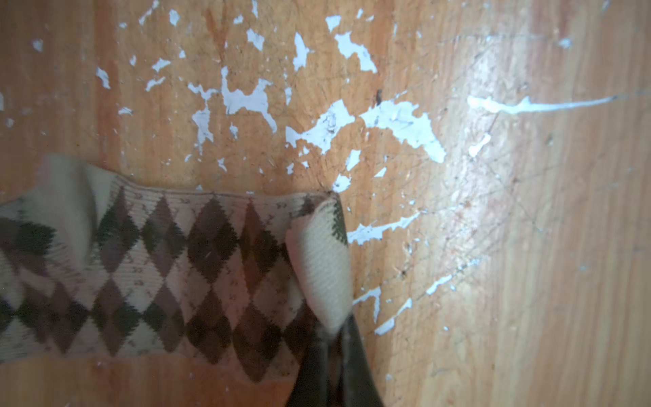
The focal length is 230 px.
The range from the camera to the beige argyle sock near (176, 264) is 11.7 centimeters.
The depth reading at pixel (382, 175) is 10.1 centimeters.
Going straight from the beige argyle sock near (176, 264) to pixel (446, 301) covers 13.3 centimeters.
